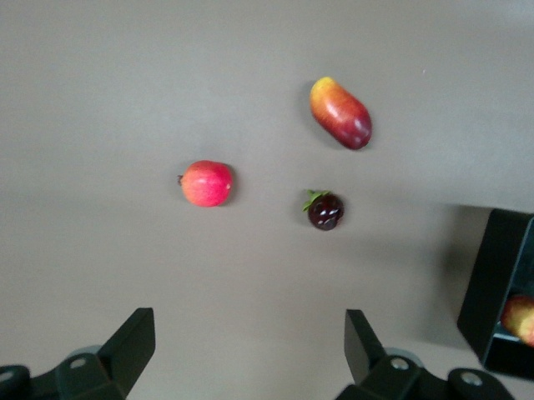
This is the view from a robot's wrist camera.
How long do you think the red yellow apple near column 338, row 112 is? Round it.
11 centimeters
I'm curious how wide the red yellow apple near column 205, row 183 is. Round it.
8 centimeters
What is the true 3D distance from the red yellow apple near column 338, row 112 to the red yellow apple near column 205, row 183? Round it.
23 centimeters
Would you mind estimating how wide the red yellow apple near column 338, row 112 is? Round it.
6 centimeters
